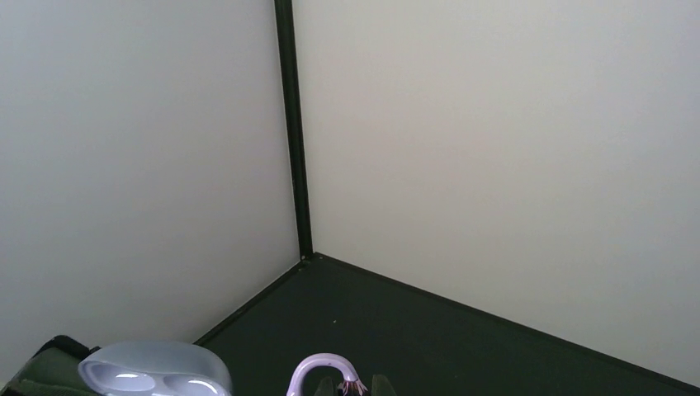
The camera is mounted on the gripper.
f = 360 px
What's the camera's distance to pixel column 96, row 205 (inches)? 23.1
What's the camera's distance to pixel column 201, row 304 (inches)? 31.9
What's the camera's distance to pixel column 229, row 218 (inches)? 32.7
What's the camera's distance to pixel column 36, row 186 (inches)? 20.3
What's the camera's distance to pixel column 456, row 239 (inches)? 31.2
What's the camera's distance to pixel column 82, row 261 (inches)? 23.0
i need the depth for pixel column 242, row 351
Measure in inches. 28.5
